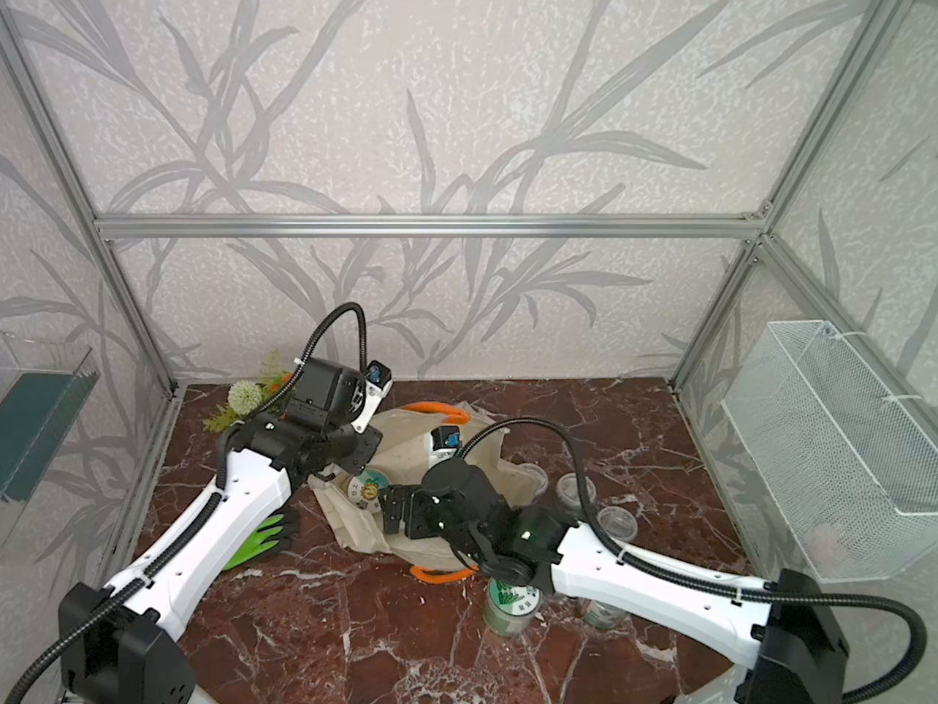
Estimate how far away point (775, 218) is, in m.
0.939
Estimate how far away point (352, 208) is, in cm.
95.7
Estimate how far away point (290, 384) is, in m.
0.616
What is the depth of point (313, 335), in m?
0.614
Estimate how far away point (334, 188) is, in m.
0.935
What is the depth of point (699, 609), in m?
0.458
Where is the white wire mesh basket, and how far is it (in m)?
(882, 504), 0.615 m
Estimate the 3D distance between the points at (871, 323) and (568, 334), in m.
0.516
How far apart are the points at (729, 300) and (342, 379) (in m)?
0.875
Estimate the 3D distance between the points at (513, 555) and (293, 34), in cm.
76.9
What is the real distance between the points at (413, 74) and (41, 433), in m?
0.720
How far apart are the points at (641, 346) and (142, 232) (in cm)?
104.8
